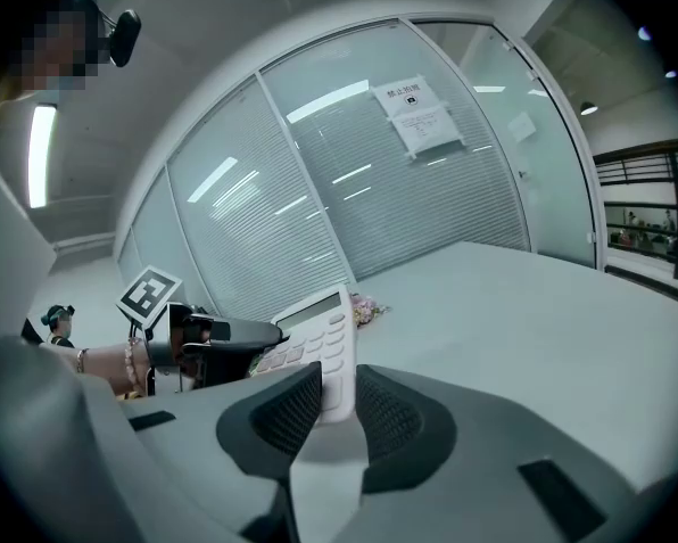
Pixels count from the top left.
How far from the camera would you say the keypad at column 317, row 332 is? About 16.2 cm.
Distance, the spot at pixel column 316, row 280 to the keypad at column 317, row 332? About 84.7 cm.
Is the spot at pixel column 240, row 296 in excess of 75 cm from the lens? Yes.
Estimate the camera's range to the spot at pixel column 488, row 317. About 24.6 cm.
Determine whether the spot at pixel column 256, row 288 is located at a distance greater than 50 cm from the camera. Yes.
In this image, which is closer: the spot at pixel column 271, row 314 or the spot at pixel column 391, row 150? The spot at pixel column 391, row 150.
